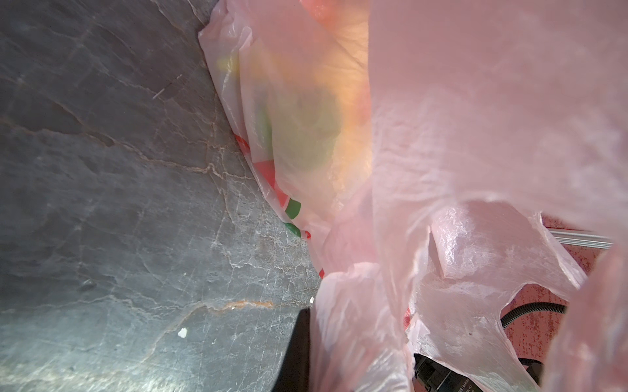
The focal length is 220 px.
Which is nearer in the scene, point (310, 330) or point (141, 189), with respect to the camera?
point (310, 330)

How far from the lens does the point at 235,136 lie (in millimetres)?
177

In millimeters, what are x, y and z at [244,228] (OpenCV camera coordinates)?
(-57, 27, 187)

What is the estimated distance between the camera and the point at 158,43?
13.6 centimetres

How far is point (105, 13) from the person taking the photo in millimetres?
117

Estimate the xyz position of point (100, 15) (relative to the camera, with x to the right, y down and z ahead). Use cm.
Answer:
(-11.1, -8.8, 11.6)

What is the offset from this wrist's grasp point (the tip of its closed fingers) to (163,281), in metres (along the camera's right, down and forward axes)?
(-0.095, 0.001, 0.049)

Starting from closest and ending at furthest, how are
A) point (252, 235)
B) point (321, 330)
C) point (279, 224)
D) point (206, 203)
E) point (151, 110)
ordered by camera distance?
point (321, 330), point (151, 110), point (206, 203), point (252, 235), point (279, 224)

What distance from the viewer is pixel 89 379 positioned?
118 millimetres

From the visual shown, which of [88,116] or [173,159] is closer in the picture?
[88,116]

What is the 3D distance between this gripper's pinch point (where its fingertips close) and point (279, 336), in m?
0.158

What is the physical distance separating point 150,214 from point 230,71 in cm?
11.0

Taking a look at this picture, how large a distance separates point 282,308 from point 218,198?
0.412ft

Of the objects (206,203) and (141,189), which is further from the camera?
(206,203)

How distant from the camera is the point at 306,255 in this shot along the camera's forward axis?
25.0cm

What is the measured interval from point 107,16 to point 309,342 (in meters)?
0.179

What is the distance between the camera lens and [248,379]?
19.6 centimetres

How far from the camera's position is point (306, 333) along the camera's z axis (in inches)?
3.09

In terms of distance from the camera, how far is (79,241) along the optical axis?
0.372ft

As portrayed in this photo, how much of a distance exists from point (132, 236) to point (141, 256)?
13 mm

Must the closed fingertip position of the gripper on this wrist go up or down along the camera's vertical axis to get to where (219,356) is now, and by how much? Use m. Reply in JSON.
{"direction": "down", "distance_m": 0.069}

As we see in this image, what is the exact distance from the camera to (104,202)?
4.73 inches

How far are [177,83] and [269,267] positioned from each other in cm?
15.4

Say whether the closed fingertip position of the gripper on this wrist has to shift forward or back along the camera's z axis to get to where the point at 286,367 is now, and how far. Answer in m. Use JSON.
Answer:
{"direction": "back", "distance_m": 0.029}

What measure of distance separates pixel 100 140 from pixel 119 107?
0.020 m

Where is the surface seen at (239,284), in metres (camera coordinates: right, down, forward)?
(-0.061, 0.070, 0.186)

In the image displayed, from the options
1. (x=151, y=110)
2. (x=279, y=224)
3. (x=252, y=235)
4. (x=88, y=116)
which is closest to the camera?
(x=88, y=116)
